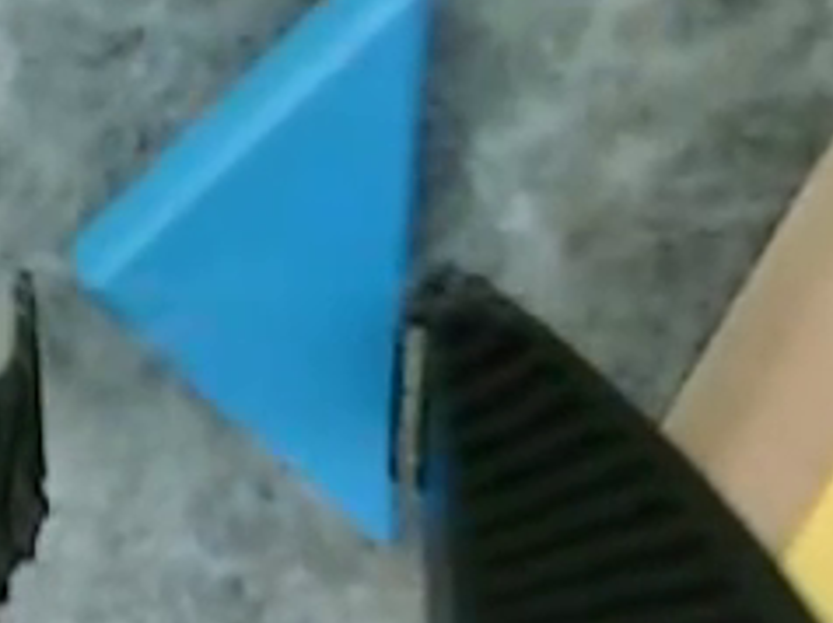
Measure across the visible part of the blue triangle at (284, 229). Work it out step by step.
Real size: about 2.4 cm
Endpoints: (94, 216), (412, 238)
Size in the image = sqrt((412 - 94)^2 + (238 - 216)^2) = 319 px
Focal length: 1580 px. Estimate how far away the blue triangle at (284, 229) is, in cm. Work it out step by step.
Distance = focal length * real size / size in the image = 1580 * 2.4 / 319 = 11.9 cm
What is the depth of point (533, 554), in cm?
9.5
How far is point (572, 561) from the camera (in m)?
0.09
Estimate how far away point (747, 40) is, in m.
0.12
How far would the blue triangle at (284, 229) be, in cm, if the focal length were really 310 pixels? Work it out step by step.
Distance = focal length * real size / size in the image = 310 * 2.4 / 319 = 2.3 cm
